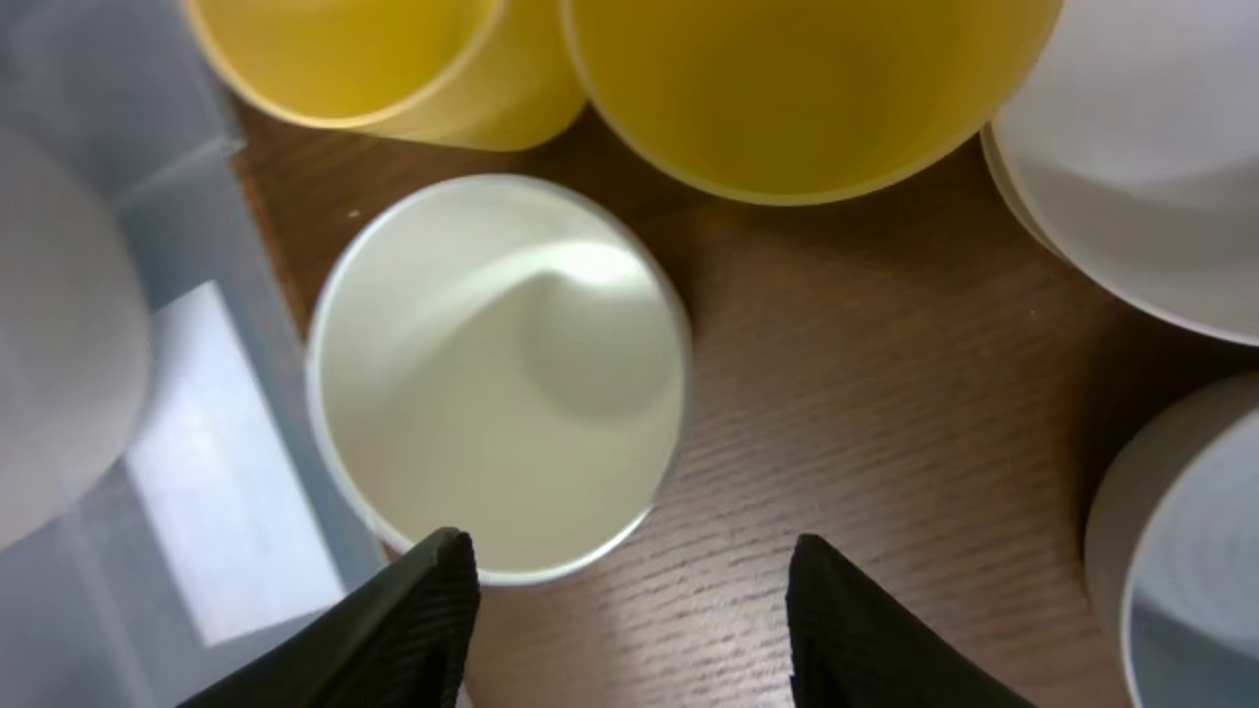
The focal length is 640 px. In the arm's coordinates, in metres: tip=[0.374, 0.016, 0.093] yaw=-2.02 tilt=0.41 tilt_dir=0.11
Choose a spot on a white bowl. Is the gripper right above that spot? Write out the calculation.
White bowl: pixel (500, 376)
Going straight down, the gripper lands at: (656, 522)
Offset right in the picture ≈ -0.057 m
Offset up in the picture ≈ 0.020 m
Picture right, in the arm's axes = (cos(yaw), sin(yaw)) = (cos(-2.02), sin(-2.02)) = (-0.434, -0.901)
Picture up, in the arm's axes = (-sin(yaw), cos(yaw)) = (0.901, -0.434)
Move = offset right · picture right + offset up · picture up = -0.057 · (-0.434, -0.901) + 0.020 · (0.901, -0.434) = (0.043, 0.043) m
Target = tip + move = (0.374, 0.016) + (0.043, 0.043) = (0.417, 0.059) m
Distance to move = √(0.043² + 0.043²) = 0.061 m
Lined up (within 0.02 m)? 0.061 ≥ 0.02, so no
